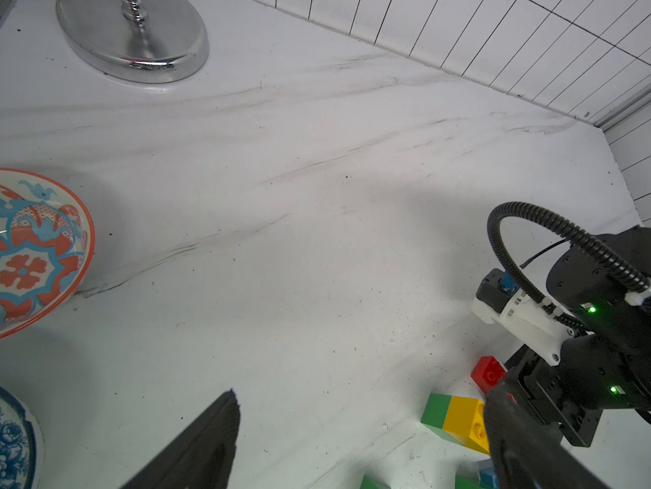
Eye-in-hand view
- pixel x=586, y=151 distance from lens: 0.579 m.
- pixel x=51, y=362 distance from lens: 0.233 m.
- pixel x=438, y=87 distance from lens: 0.496 m.
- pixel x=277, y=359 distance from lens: 0.273 m.
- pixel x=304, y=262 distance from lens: 0.313 m.
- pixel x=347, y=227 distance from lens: 0.344 m.
